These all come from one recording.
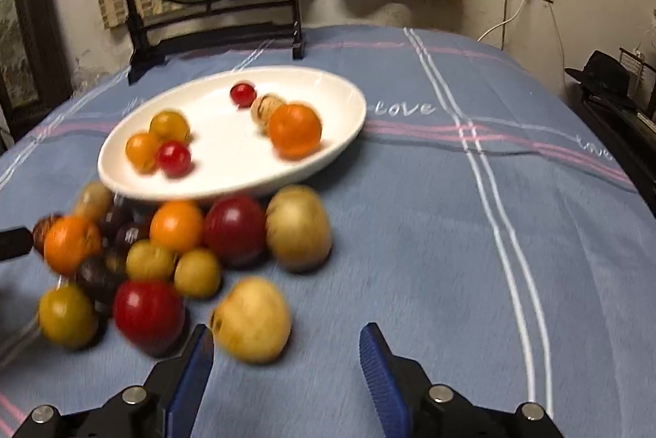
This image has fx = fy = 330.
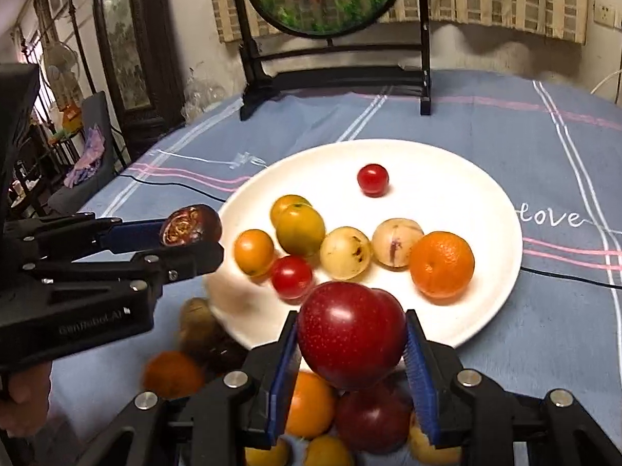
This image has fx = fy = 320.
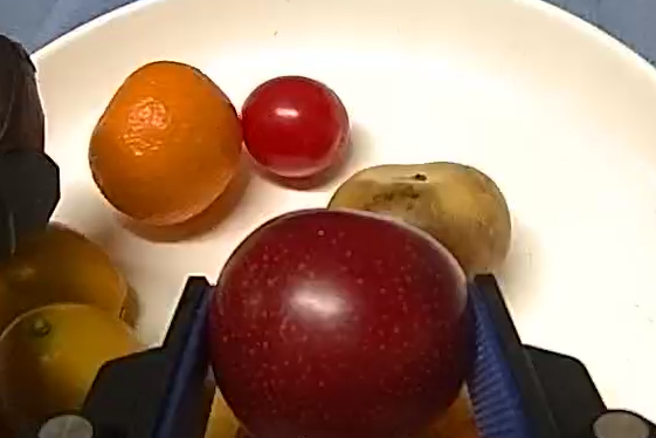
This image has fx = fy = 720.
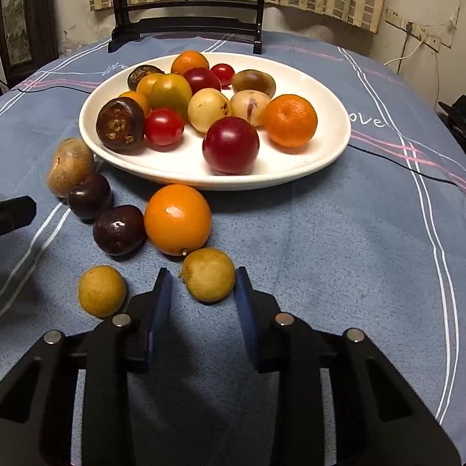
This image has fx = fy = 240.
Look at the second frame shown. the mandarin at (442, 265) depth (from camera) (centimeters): 19
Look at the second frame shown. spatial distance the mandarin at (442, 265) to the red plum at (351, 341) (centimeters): 12
